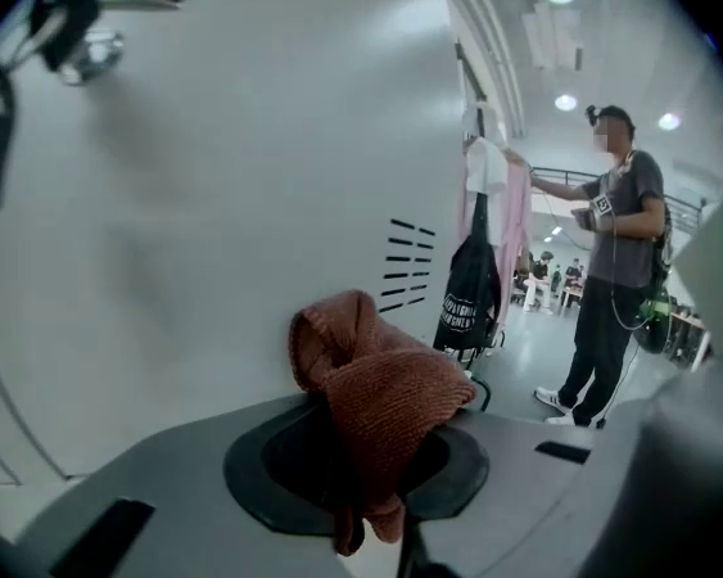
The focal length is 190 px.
The real-world distance between point (416, 335) and the cloth at (383, 387) is approximately 0.119 meters.
Looking through the camera, point (443, 248) is about 0.178 meters away.
The straight-line distance between point (443, 248) and point (263, 210) is 0.163 meters.
The range from the camera to point (203, 375) is 0.055 meters.
The camera is separated from the cloth at (383, 387) by 0.071 meters.
